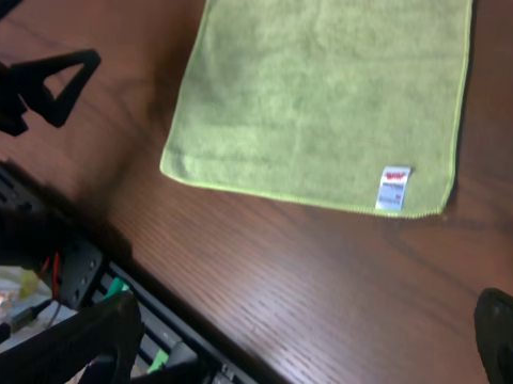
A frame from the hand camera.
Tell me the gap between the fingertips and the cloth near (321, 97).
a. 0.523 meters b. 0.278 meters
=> b. 0.278 meters
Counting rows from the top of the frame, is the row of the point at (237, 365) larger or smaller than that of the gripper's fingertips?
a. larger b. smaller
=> a. larger
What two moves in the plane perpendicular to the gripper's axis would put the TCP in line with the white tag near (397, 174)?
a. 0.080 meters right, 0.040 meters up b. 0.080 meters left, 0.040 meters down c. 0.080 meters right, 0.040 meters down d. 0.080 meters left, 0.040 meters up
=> c. 0.080 meters right, 0.040 meters down
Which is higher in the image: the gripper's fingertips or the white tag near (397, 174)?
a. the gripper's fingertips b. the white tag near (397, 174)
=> b. the white tag near (397, 174)
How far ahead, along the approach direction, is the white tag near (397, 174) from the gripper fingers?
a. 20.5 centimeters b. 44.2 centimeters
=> a. 20.5 centimeters
